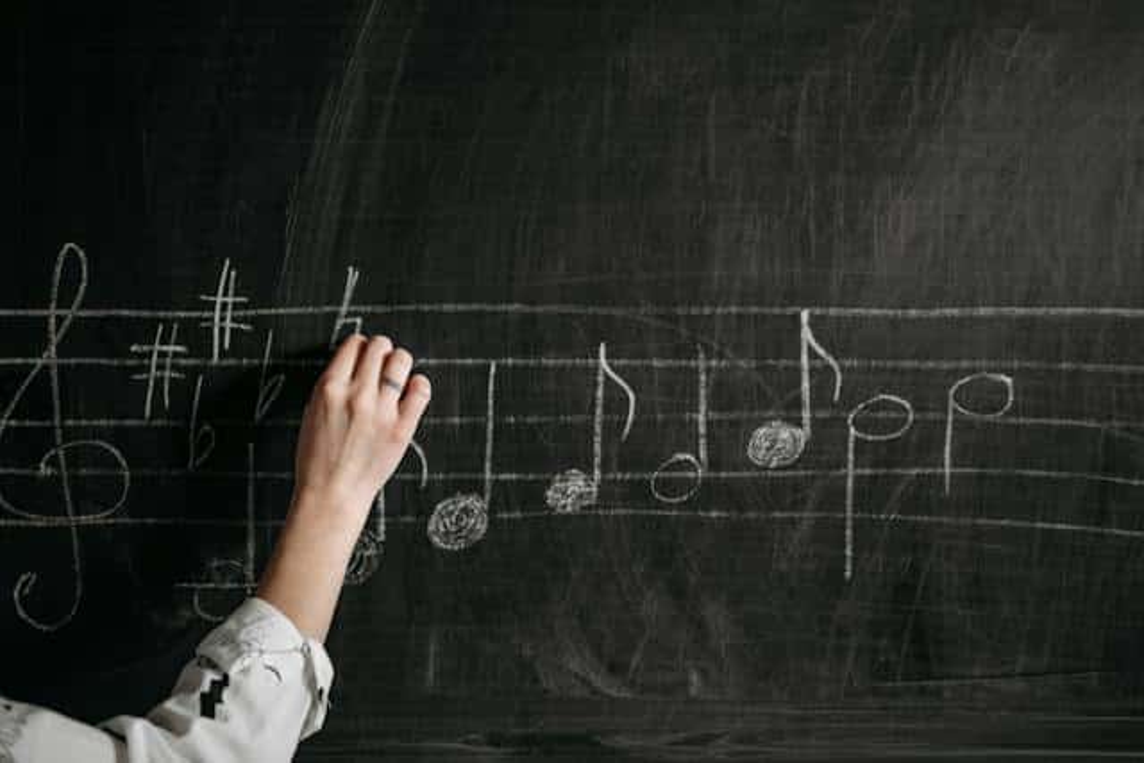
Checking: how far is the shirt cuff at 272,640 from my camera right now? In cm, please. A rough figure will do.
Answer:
About 117 centimetres
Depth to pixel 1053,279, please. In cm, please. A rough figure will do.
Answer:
About 129 centimetres
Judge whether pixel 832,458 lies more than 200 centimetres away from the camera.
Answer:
No
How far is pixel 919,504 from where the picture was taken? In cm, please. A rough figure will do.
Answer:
About 130 centimetres
